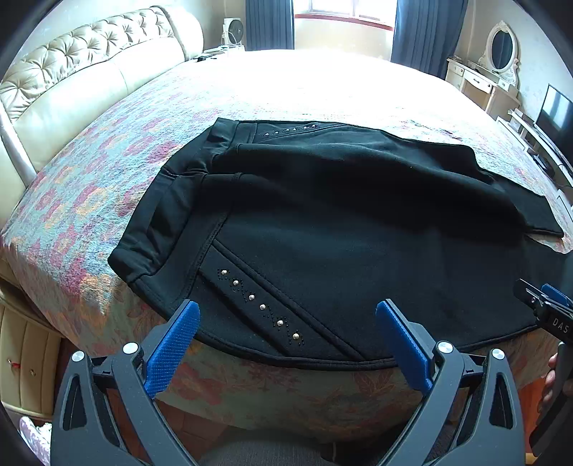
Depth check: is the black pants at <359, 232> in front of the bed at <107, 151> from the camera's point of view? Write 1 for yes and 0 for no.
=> 1
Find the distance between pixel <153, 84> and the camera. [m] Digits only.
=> 0.699
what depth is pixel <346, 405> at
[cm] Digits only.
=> 13.2
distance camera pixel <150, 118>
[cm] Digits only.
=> 45.6
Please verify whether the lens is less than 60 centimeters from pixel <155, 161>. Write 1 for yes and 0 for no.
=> 1
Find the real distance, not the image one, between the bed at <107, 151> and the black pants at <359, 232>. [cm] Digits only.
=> 57.7
